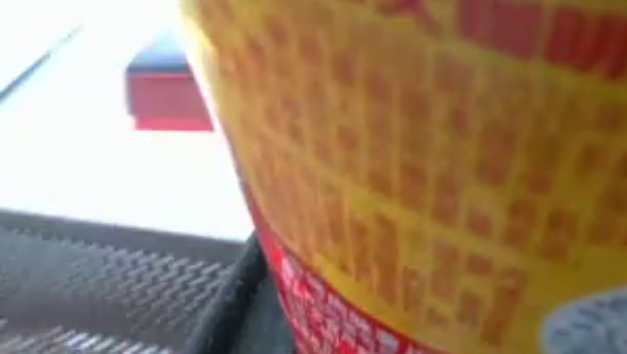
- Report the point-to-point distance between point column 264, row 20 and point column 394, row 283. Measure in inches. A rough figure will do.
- 1 inch
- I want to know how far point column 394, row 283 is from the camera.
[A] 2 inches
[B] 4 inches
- [A]
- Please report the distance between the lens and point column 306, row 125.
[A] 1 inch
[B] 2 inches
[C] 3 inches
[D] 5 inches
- [B]
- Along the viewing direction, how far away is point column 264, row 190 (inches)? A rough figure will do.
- 2 inches
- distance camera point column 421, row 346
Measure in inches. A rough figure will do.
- 2 inches
